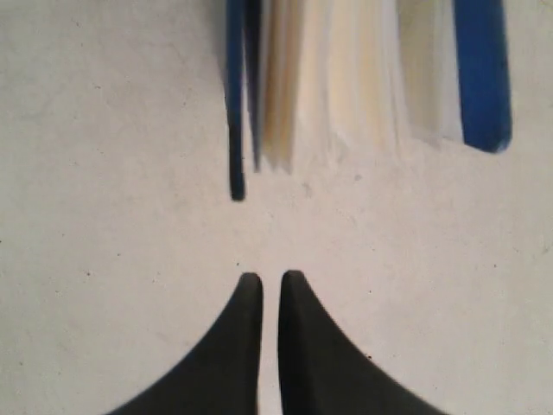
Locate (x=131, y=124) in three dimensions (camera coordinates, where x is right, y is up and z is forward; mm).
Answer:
(-85, 39, 254)

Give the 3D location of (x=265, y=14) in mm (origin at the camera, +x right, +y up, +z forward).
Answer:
(-5, 100, 244)

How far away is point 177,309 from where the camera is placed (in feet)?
0.972

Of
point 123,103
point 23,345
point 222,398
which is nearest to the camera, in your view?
point 222,398

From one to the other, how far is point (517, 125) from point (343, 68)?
0.408 ft

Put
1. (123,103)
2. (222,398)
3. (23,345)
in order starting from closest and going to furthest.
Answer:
1. (222,398)
2. (123,103)
3. (23,345)

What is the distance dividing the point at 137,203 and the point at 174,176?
0.029 meters

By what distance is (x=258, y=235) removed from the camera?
0.938 ft

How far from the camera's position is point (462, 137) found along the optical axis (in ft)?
0.923

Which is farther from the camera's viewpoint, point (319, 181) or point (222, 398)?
point (319, 181)

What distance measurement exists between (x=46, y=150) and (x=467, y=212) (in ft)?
0.905

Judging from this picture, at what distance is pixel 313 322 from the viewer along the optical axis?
0.088m

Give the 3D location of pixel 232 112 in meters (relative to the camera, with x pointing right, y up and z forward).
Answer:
(-0.026, 0.047, 0.259)

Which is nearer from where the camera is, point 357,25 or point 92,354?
point 357,25

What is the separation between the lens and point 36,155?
25.4 centimetres

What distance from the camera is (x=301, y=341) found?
0.265ft

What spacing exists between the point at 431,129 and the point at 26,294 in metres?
0.283

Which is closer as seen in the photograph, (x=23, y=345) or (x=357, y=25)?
(x=357, y=25)

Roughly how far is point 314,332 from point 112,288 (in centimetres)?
23.6

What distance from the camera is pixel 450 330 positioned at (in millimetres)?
329

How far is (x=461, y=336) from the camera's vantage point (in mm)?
332

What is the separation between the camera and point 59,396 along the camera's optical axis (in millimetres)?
305

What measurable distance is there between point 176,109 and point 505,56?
20.5cm
